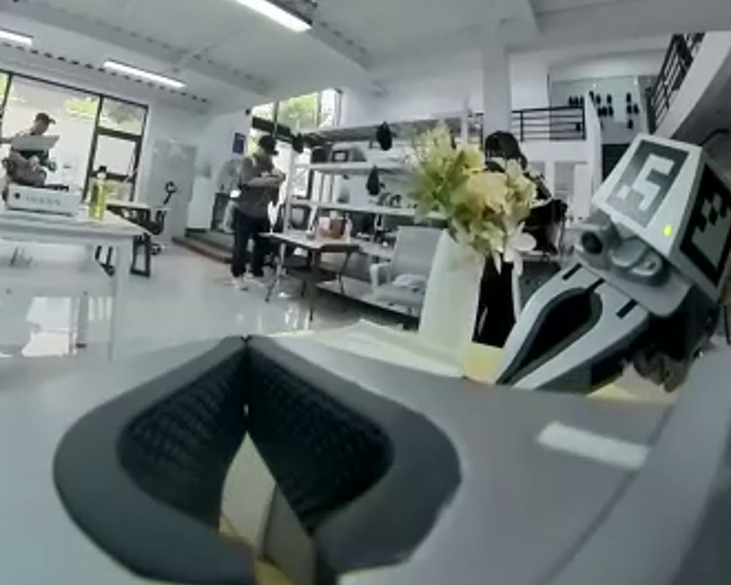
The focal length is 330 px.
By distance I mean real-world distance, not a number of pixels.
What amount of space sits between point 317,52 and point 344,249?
2.70 meters

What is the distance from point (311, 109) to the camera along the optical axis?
477.1 centimetres

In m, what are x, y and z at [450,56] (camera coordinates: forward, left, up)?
(3.249, -1.136, 2.498)

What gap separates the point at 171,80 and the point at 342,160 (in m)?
2.93

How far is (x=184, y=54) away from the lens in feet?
11.03

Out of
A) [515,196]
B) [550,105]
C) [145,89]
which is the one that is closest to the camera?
[515,196]

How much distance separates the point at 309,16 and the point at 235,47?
1.38 metres

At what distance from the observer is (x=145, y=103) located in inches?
153.47

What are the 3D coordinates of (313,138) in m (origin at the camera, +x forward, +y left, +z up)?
(3.852, 0.577, 1.891)

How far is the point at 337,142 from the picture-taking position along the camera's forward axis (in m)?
3.73

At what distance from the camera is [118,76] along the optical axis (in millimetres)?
3357

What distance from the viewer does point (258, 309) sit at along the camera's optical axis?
10.261ft

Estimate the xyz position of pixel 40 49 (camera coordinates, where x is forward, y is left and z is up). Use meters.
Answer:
(2.348, 4.496, 3.214)

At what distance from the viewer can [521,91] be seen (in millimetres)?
7487

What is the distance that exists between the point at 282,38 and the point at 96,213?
362.6 centimetres

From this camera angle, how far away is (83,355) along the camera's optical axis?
4.952 feet

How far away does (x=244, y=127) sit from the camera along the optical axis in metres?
4.75

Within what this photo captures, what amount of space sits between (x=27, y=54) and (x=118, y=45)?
1.78m

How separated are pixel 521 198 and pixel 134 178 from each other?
5577 millimetres

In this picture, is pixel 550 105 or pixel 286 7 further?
pixel 550 105

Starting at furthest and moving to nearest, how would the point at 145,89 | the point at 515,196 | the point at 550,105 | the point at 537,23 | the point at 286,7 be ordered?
1. the point at 550,105
2. the point at 145,89
3. the point at 537,23
4. the point at 286,7
5. the point at 515,196

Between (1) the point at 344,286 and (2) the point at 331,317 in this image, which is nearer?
(2) the point at 331,317
